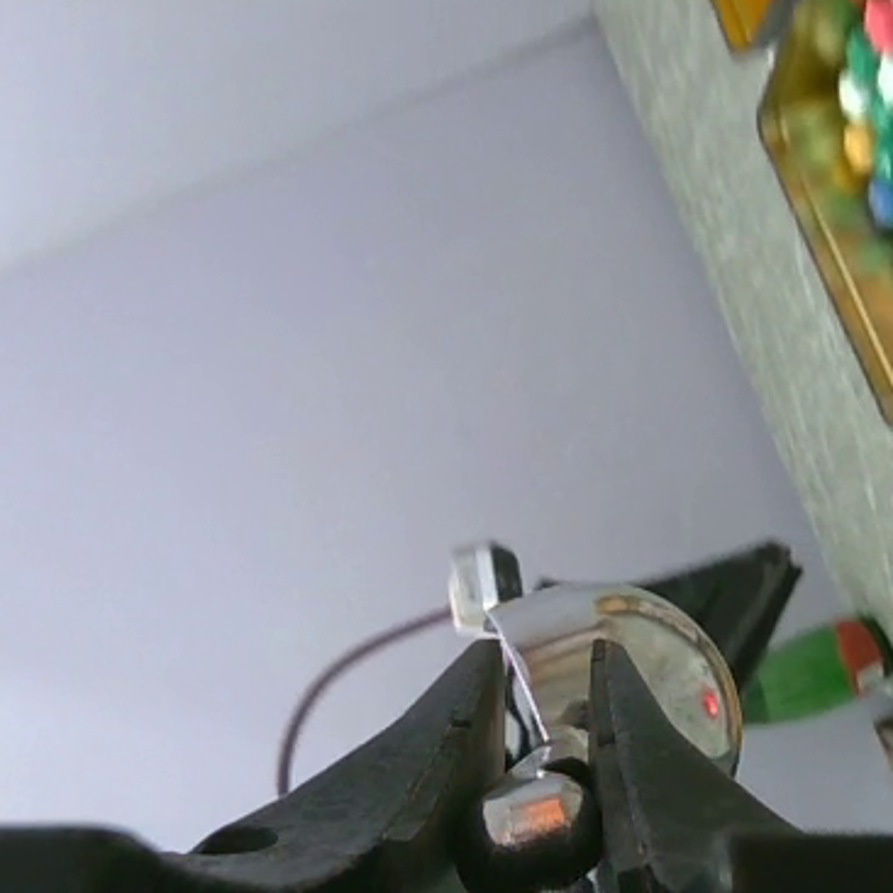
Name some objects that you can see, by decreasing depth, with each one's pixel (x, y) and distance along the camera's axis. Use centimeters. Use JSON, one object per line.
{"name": "colorful ball", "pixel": [857, 140], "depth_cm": 45.1}
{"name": "colorful ball", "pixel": [852, 98], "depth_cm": 43.8}

